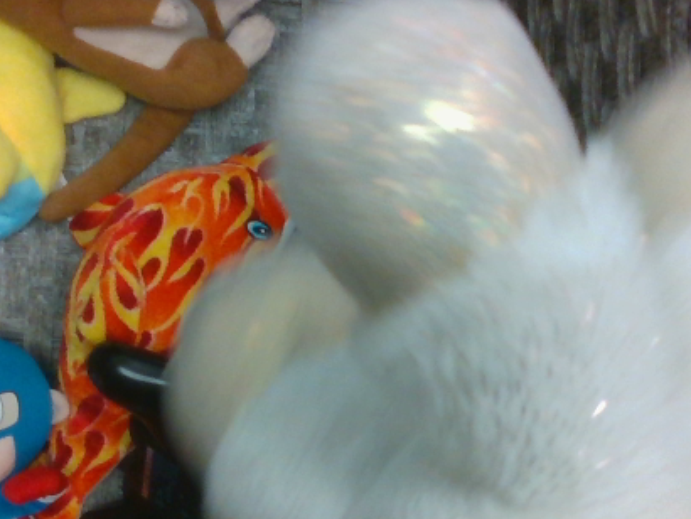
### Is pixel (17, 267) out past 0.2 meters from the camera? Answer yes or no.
Yes.

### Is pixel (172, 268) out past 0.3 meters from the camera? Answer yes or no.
Yes.

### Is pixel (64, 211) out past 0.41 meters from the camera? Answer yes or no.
Yes.

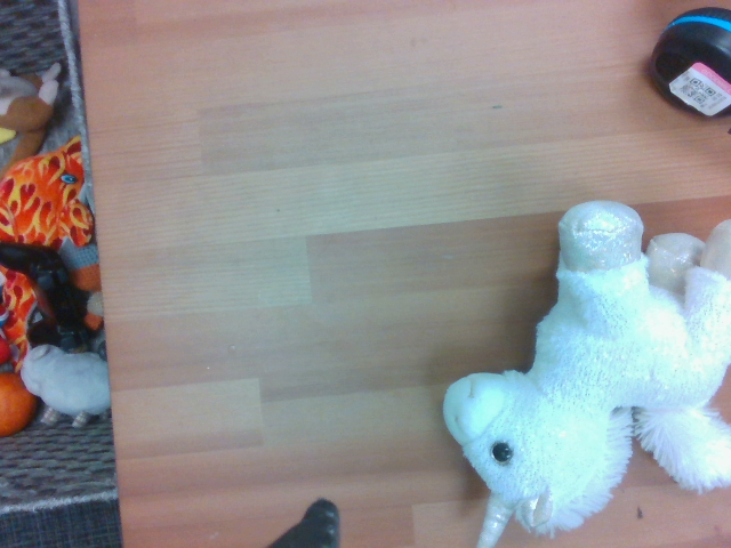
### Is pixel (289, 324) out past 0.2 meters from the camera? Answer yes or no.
Yes.

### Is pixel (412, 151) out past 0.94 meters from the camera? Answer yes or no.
No.

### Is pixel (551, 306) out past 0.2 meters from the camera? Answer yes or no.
Yes.

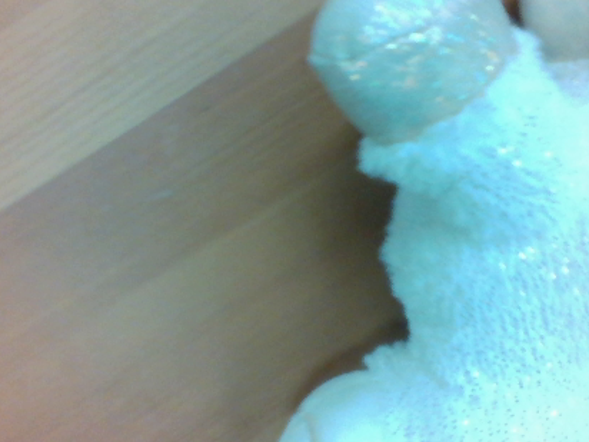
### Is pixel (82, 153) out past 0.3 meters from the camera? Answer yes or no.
No.

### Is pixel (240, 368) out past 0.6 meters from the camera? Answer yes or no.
No.

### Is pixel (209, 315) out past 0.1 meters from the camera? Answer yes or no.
Yes.

